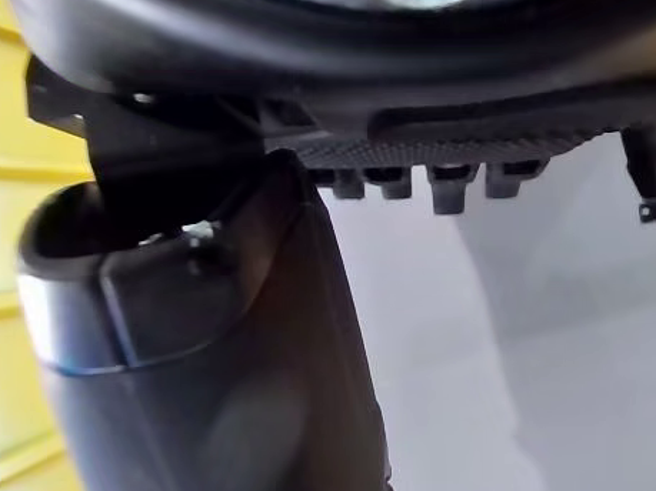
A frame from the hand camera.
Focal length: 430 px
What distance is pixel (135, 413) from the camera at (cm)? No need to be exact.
5 centimetres

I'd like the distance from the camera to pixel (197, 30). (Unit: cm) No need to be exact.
5 centimetres

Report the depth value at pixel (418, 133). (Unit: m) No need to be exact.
0.07 metres

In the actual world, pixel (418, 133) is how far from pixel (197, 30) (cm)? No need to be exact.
4 centimetres

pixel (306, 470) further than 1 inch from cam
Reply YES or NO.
YES

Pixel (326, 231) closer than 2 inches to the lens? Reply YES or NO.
NO

